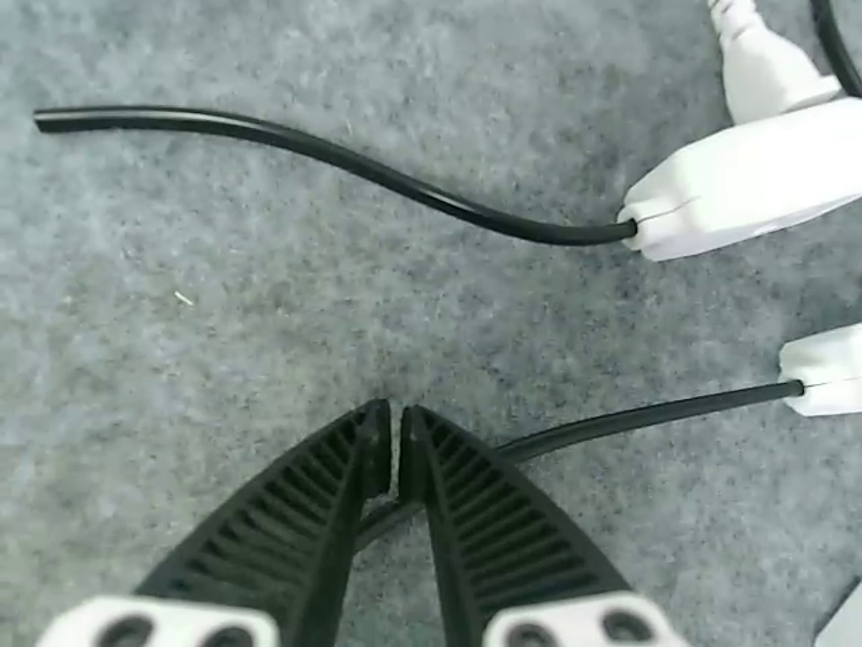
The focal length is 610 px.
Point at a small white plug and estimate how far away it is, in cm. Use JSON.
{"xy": [824, 360], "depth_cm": 14.1}
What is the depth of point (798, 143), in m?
0.124
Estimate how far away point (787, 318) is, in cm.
15.3
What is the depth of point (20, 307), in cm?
12.8
